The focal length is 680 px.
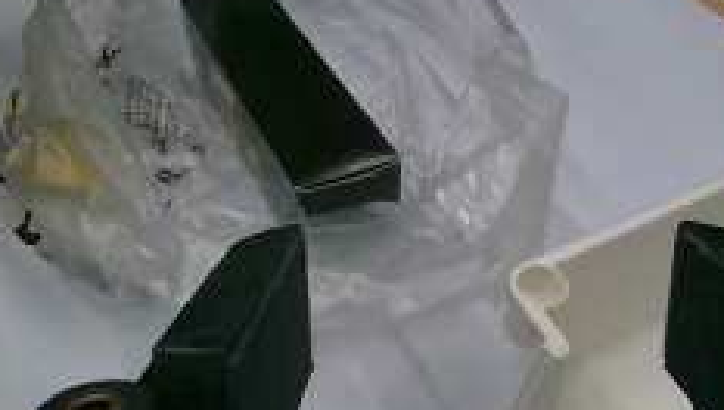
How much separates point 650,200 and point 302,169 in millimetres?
192

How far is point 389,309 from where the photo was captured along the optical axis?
0.241m

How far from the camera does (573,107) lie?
0.411 meters

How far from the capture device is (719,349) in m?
0.083

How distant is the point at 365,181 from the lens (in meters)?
0.292

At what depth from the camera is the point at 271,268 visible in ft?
0.281

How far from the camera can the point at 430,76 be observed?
418mm

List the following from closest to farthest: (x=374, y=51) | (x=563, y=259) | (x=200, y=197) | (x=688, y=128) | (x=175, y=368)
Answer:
1. (x=175, y=368)
2. (x=563, y=259)
3. (x=200, y=197)
4. (x=688, y=128)
5. (x=374, y=51)

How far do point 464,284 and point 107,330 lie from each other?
162mm

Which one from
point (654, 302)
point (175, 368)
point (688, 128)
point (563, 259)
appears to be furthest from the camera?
point (688, 128)

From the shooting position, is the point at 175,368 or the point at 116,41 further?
the point at 116,41

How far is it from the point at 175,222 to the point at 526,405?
0.143 m

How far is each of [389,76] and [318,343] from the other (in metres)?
0.192

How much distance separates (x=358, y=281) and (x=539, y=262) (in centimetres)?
6.4

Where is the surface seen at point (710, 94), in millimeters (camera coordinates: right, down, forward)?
(225, -72, 417)

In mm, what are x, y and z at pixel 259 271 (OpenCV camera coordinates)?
(-12, 8, 85)

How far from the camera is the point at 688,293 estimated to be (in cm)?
9.0

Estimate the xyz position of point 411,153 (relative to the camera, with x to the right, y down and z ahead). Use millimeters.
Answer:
(28, -28, 373)

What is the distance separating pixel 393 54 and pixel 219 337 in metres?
0.380

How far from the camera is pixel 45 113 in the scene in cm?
29.7

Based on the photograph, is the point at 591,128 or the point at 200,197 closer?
the point at 200,197

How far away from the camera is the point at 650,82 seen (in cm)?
42.7

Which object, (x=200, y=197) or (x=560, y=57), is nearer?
(x=200, y=197)
